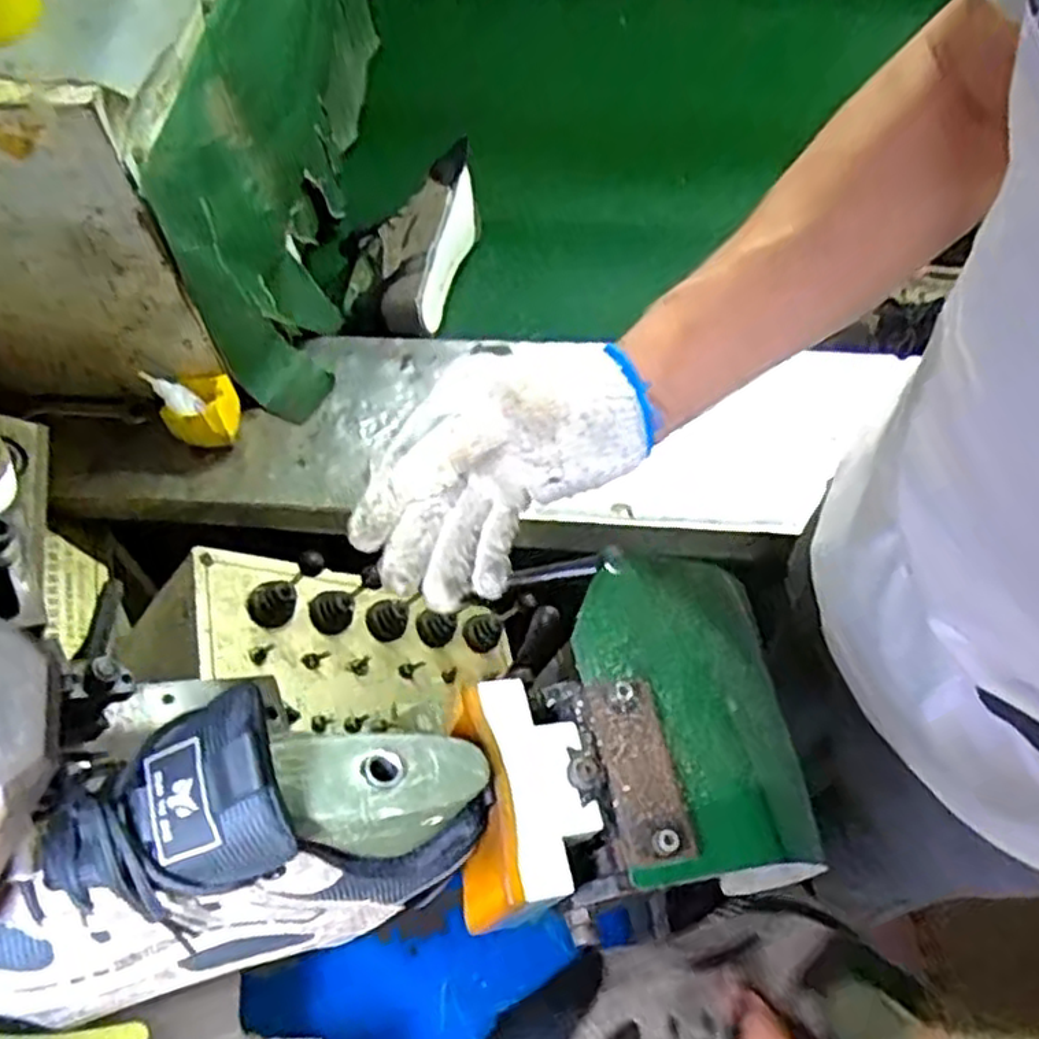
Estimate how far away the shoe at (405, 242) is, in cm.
101.8
